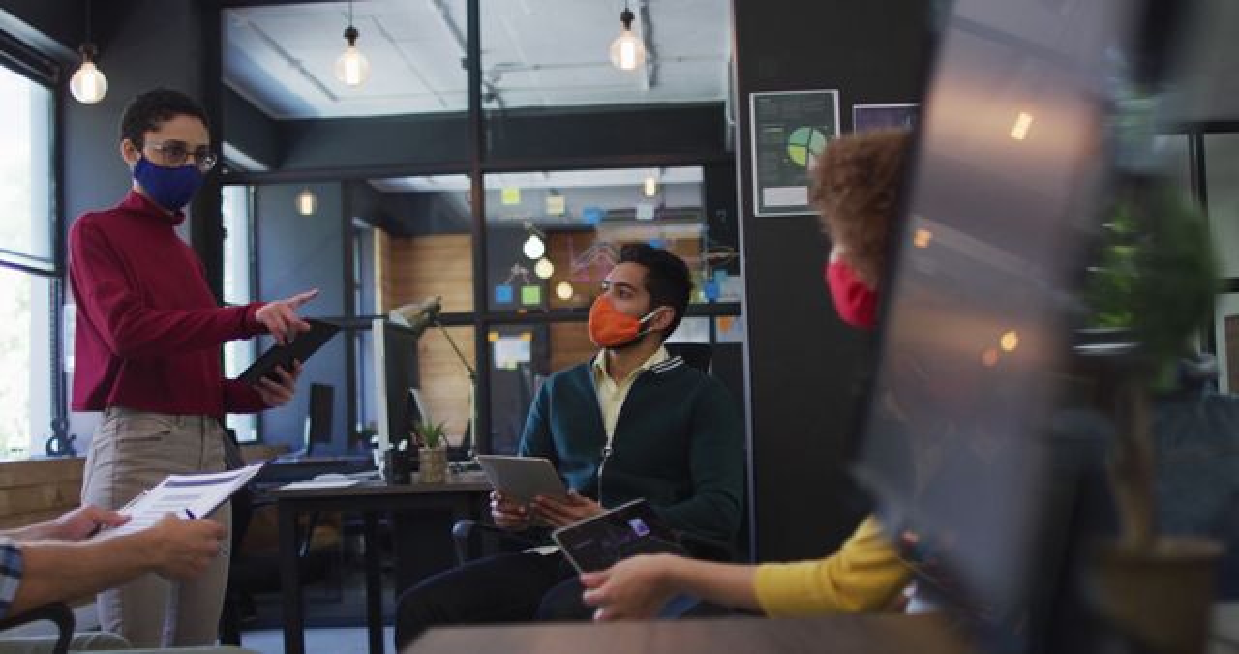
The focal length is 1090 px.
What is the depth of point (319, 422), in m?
5.156
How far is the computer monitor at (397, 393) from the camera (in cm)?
307.2
